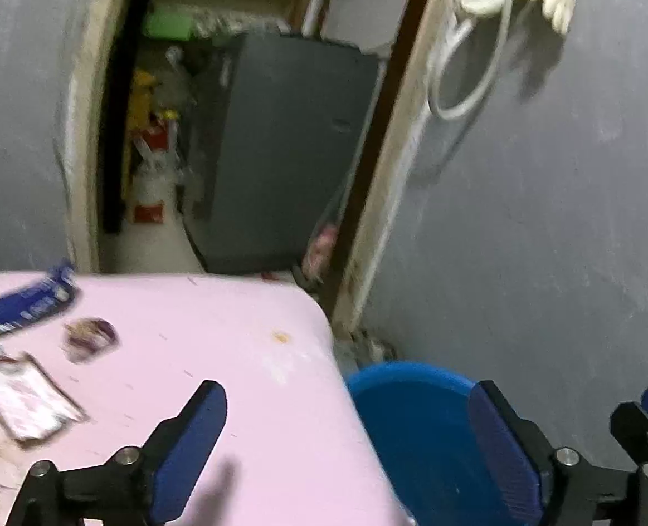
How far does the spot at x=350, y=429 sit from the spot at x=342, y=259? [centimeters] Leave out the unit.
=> 80
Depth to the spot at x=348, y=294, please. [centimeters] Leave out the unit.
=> 100
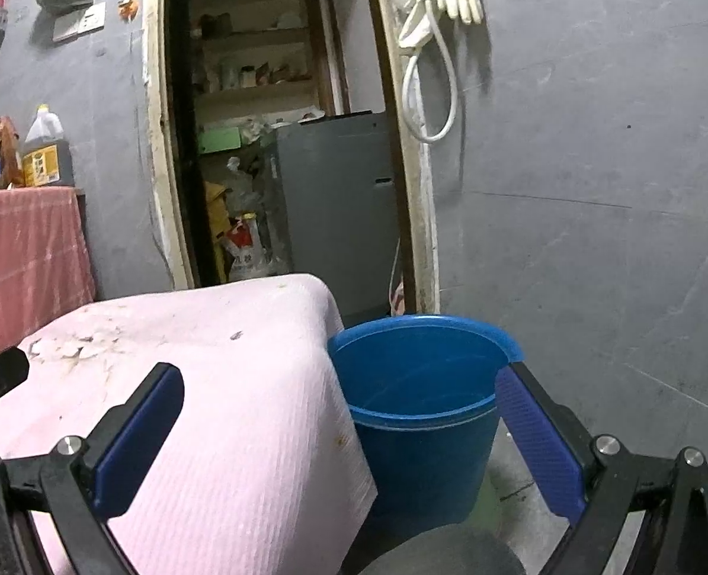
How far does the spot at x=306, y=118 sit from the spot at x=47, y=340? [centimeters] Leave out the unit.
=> 199
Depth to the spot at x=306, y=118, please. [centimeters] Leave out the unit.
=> 201
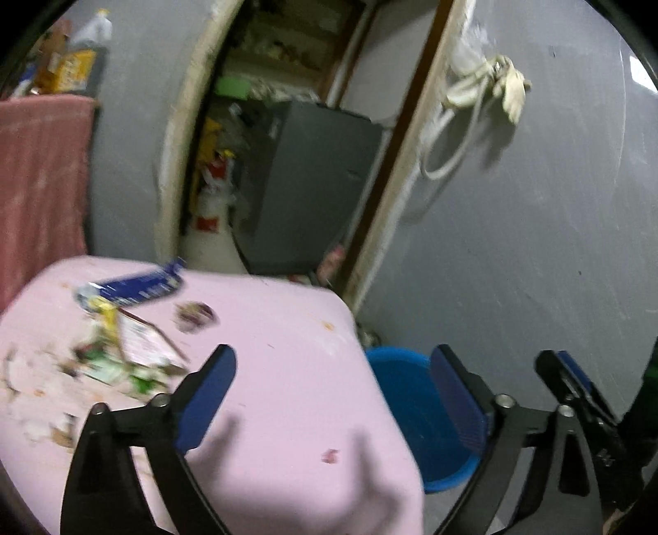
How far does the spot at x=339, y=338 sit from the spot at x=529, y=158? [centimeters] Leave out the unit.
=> 72
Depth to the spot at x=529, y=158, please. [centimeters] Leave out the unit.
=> 49
